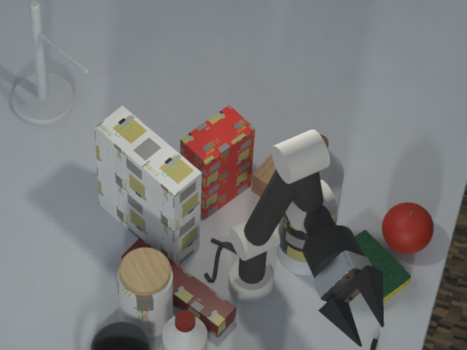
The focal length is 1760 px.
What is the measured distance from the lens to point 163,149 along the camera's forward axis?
8.670 ft

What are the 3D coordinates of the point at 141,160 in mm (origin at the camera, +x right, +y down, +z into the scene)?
(-138, -22, 2631)

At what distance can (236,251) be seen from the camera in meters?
2.801

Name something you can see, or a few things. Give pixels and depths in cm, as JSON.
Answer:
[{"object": "bottle", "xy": [184, 332], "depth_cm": 256.8}, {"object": "jar", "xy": [145, 290], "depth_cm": 259.5}]

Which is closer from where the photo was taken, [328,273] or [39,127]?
[328,273]

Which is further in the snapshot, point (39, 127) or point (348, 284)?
point (39, 127)

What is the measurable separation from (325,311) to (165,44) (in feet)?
2.597

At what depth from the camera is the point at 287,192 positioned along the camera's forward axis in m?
2.397

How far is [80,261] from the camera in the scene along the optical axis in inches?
109.80

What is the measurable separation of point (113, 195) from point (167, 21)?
1.359ft

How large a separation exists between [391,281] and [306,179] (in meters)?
0.471

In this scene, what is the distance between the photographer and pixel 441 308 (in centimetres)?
375.1

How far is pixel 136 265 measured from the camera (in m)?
2.617

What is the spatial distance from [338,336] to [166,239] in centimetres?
30.6

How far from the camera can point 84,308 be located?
9.002 feet

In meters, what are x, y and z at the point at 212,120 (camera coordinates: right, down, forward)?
(-0.032, -0.085, 2.740)

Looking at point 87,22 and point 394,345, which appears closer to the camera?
point 394,345

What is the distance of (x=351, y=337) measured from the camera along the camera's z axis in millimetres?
2362
